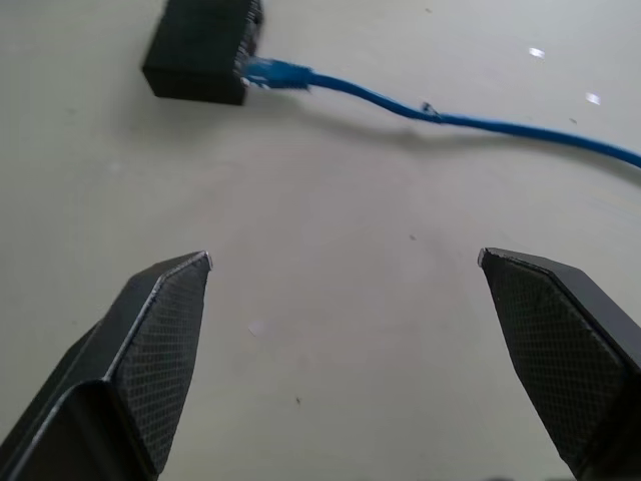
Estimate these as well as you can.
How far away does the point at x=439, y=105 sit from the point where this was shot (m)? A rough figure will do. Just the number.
0.19
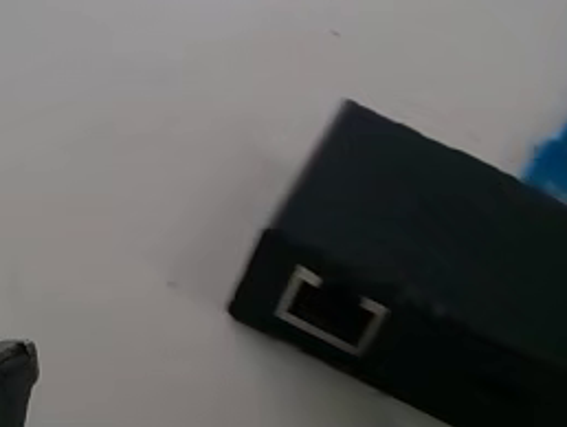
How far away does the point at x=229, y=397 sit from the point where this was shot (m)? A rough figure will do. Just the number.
0.13
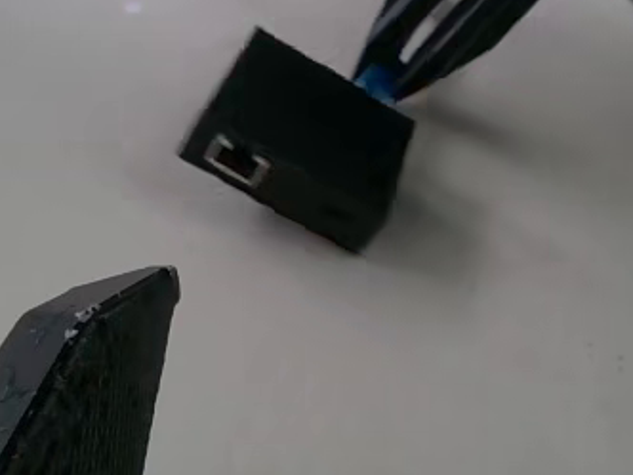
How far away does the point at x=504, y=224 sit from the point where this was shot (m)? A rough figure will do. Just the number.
0.24
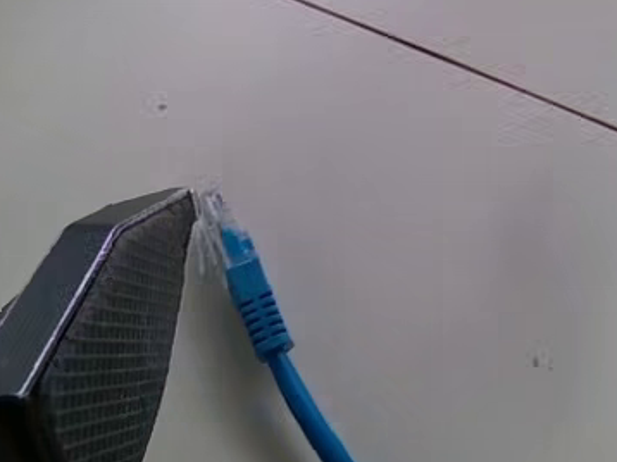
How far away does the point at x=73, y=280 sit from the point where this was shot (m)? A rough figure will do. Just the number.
0.07
